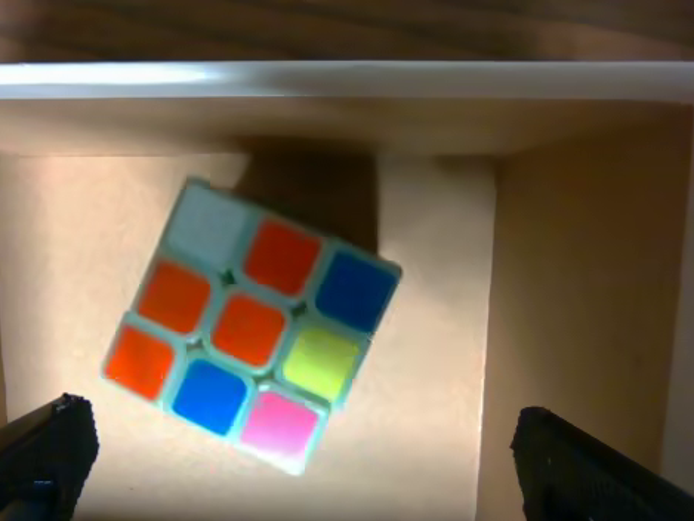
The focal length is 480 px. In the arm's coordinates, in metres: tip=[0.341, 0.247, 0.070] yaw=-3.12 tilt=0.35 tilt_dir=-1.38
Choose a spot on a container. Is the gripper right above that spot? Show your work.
Container: pixel (274, 77)
Where the gripper would land: (305, 402)
Offset right in the image ≈ -0.004 m
Offset up in the image ≈ 0.065 m
Image right, in the arm's axes = (cos(yaw), sin(yaw)) = (cos(-3.12), sin(-3.12)) = (-1.000, -0.022)
Image up, in the arm's axes = (-sin(yaw), cos(yaw)) = (0.022, -1.000)
Move = offset right * image right + offset up * image up = -0.004 * (-1.000, -0.022) + 0.065 * (0.022, -1.000) = (0.005, -0.065) m
New position = tip + move = (0.341, 0.247) + (0.005, -0.065) = (0.346, 0.182) m
Length of the move = sqrt(0.005^2 + (-0.065)^2) = 0.065 m
Lined up (within 0.02 m)? 0.065 >= 0.02, so no
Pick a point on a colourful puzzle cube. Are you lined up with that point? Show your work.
Colourful puzzle cube: pixel (250, 326)
Where the gripper would land: (305, 402)
Offset right in the image ≈ -0.014 m
Offset up in the image ≈ 0.018 m
Image right, in the arm's axes = (cos(yaw), sin(yaw)) = (cos(-3.12), sin(-3.12)) = (-1.000, -0.022)
Image up, in the arm's axes = (-sin(yaw), cos(yaw)) = (0.022, -1.000)
Move = offset right * image right + offset up * image up = -0.014 * (-1.000, -0.022) + 0.018 * (0.022, -1.000) = (0.014, -0.018) m
New position = tip + move = (0.341, 0.247) + (0.014, -0.018) = (0.355, 0.229) m
Length of the move = sqrt(0.014^2 + (-0.018)^2) = 0.023 m
Lined up (within 0.02 m)? 0.023 >= 0.02, so no
